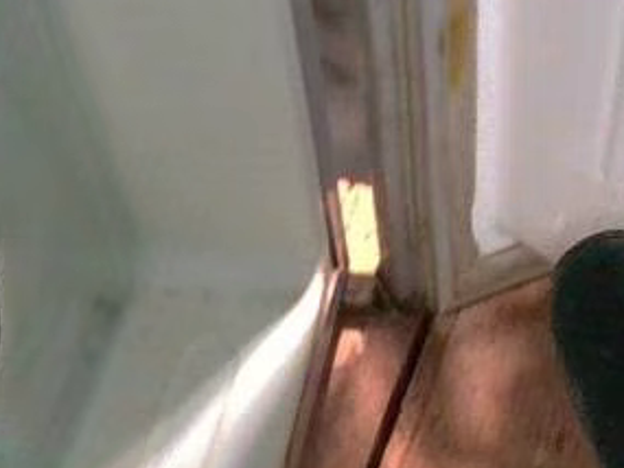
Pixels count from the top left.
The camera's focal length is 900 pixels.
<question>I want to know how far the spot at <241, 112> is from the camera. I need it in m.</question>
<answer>Depth: 0.328 m.</answer>
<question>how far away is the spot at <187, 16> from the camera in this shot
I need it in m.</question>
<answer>It's about 0.297 m away.</answer>
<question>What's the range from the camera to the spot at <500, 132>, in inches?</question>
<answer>I'd say 12.7 in.</answer>
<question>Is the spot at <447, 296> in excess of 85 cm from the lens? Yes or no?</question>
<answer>No</answer>
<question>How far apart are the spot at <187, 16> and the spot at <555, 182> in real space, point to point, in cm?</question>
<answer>I get 13.9 cm.</answer>
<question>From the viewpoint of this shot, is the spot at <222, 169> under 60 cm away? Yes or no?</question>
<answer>Yes</answer>
